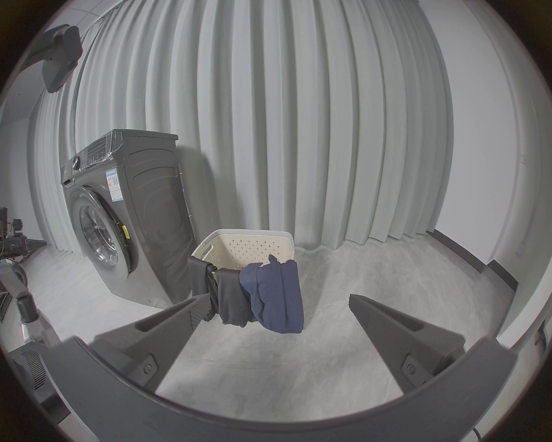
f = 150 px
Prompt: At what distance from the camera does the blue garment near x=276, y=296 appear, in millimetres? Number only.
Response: 428

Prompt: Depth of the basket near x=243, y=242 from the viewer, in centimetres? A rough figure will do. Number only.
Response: 71

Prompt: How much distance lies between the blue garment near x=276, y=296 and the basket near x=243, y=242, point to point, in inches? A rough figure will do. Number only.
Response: 13

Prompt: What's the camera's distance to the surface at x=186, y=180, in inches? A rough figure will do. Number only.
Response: 32

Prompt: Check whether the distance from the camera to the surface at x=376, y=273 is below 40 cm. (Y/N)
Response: N.

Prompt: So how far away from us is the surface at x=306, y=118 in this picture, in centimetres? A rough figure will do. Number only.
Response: 77

